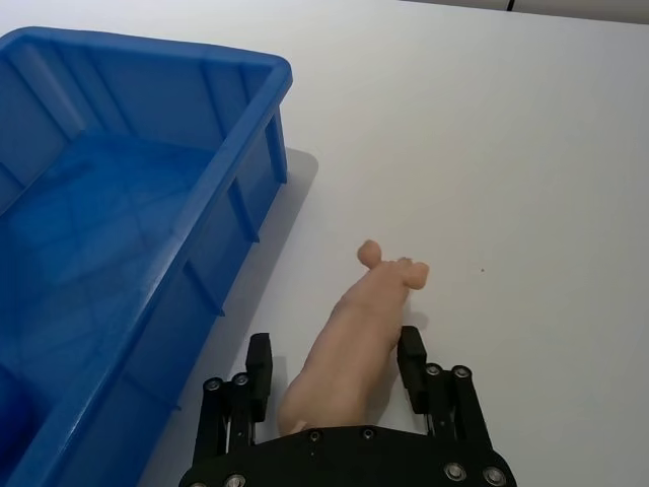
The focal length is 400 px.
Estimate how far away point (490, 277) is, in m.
0.217
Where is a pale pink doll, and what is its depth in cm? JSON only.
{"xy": [360, 329], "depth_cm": 15.1}
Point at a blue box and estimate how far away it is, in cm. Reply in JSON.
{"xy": [153, 48], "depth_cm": 22.3}
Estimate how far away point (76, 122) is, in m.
0.281
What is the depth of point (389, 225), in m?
0.240
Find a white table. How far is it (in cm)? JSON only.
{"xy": [527, 152], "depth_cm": 27.1}
